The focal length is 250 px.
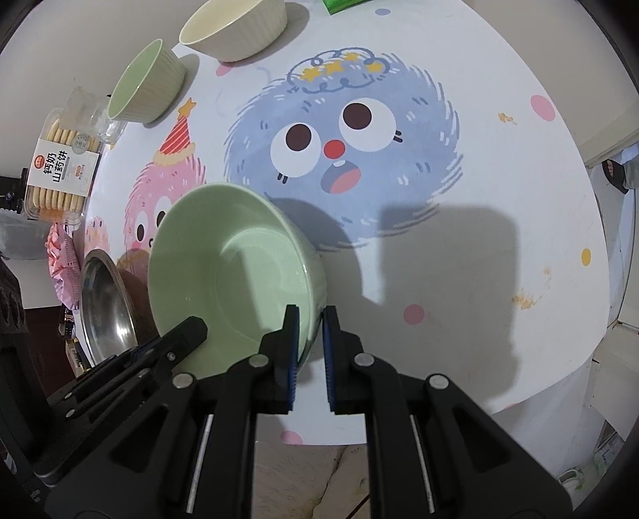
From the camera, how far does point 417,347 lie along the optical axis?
0.14 m

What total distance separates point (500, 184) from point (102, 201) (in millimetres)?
496

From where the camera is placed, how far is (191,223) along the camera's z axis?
0.14 m

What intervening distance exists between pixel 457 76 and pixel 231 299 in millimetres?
245

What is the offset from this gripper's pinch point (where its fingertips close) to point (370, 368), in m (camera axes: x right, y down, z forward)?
(0.020, 0.004, -0.055)

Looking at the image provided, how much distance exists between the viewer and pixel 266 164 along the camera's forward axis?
0.18 metres

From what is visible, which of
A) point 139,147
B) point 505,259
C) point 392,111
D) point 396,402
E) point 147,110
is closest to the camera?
point 396,402

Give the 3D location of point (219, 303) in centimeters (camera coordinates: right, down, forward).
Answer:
(-6.9, 4.1, 17.9)

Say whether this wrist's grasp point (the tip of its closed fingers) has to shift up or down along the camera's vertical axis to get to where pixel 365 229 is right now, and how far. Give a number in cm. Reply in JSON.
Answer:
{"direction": "up", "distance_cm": 5.0}

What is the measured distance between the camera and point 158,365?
0.11 m

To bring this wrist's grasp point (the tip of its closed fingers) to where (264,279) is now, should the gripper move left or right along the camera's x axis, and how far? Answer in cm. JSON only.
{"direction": "left", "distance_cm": 3.2}

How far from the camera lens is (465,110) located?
0.409 feet

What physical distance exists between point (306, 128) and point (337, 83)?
0.05 metres

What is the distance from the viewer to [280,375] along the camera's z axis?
0.07 m

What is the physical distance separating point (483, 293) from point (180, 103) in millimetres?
343

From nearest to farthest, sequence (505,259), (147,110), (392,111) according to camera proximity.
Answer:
1. (505,259)
2. (392,111)
3. (147,110)

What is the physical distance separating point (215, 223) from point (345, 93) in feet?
0.44

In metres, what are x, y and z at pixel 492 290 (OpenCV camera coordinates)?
(0.115, 0.025, 0.121)

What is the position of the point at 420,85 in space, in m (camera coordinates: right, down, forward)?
(0.081, -0.120, 0.135)

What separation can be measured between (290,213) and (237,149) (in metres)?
0.08

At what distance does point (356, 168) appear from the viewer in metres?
0.15

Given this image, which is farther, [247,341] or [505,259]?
[247,341]

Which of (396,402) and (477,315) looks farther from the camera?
(477,315)

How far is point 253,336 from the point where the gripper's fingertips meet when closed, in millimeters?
66

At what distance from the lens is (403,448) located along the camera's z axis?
41 mm

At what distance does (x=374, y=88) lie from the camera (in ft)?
0.48

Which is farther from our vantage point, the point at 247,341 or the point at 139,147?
the point at 139,147
